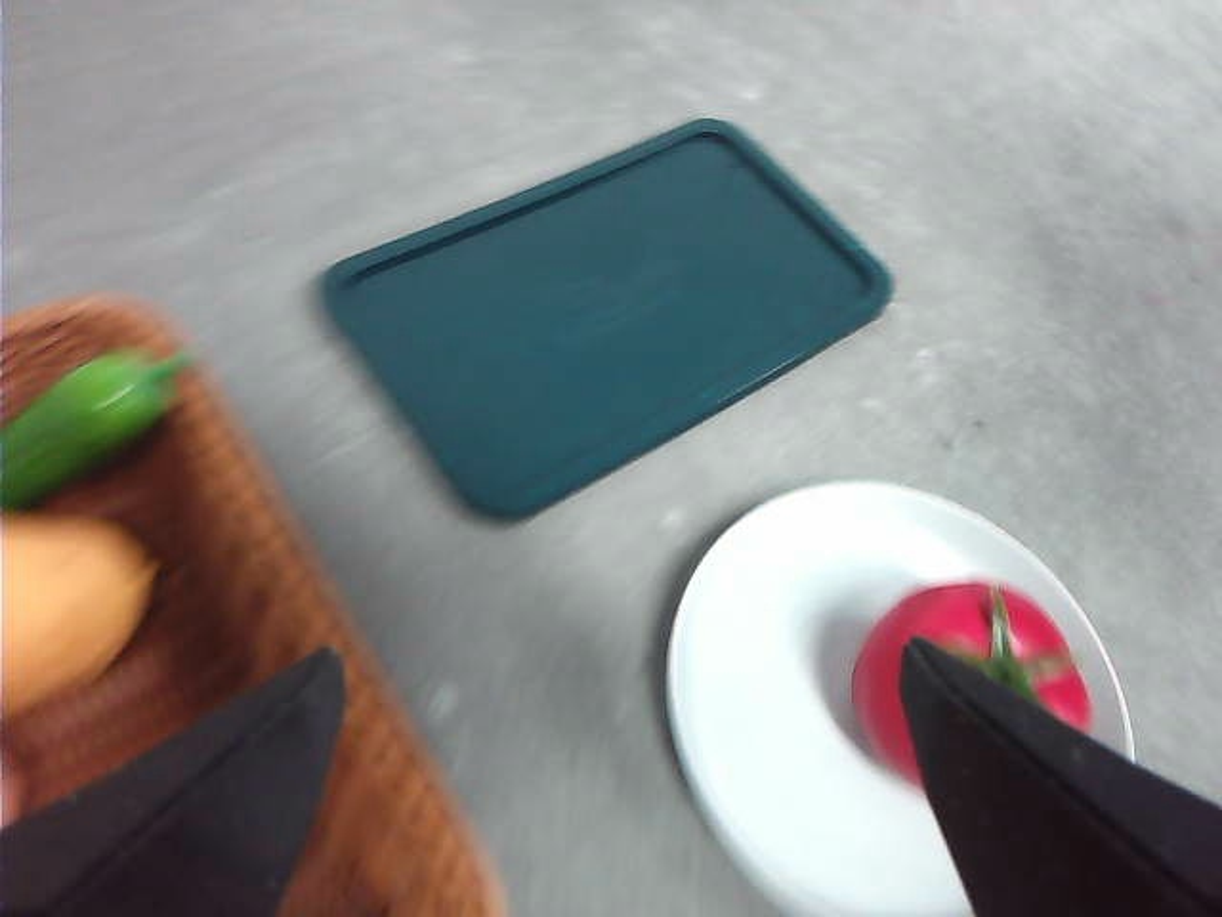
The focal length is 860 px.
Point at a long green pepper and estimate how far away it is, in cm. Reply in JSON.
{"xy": [73, 428], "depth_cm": 29.9}
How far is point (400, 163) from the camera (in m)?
0.477
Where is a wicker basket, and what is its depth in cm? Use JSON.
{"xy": [243, 600], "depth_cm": 31.2}
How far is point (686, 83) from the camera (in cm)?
54.7
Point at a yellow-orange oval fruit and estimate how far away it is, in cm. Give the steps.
Location: (79, 574)
Endpoints: (78, 516), (78, 684)
Size in the image = 684 − 516 = 168 px
Real size ≈ 5.6 cm
Depth = focal length × real size ÷ size in the image = 860 × 5.6 ÷ 168 = 28.7 cm
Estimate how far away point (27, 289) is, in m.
0.402
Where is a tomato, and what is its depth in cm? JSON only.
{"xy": [990, 625], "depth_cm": 31.3}
